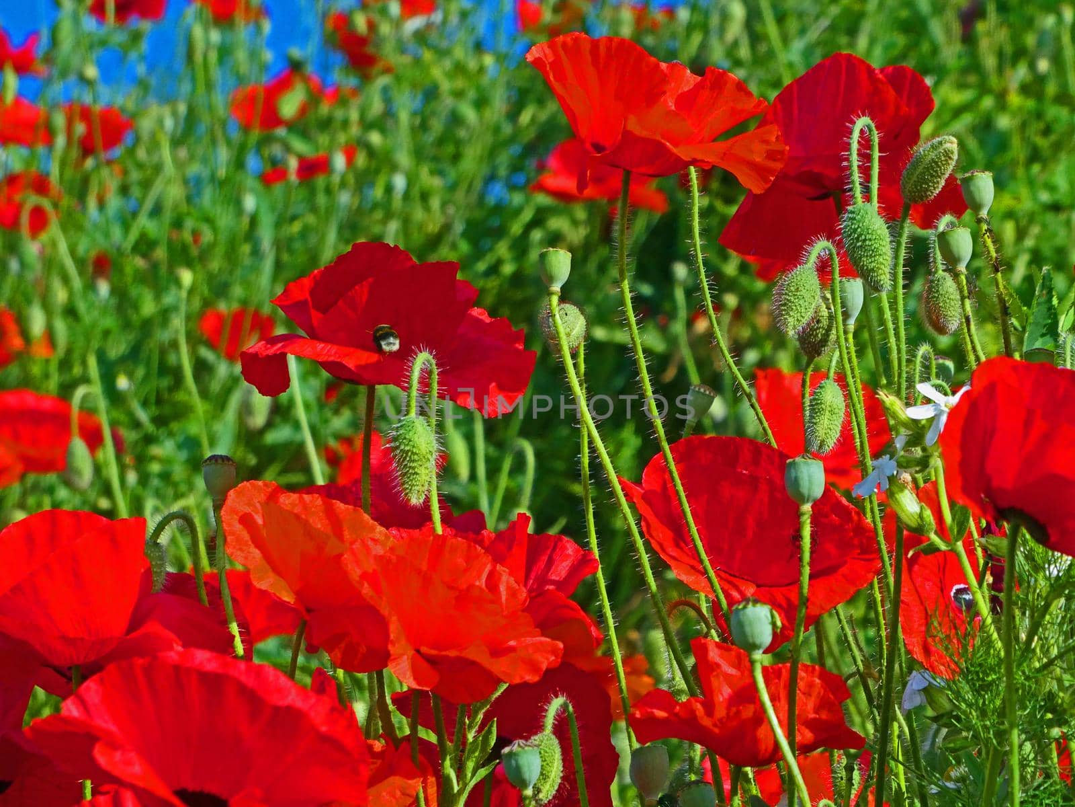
In the real world, how wide is the poppy seed pod at (x=869, y=245)? I need it in cm. Return JSON. -> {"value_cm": 1.1}
Next: overall length of the red poppy flower at (x=408, y=315). I need it in cm. Return JSON. -> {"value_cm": 7.1}
The poppy seed pod at (x=869, y=245) — real length? I need it in cm. Return JSON. -> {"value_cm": 2.2}
If you stretched a string from the poppy seed pod at (x=869, y=245) straight to the red poppy flower at (x=408, y=315), how long would it be? I need it in cm. Return JSON. -> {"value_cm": 12.9}
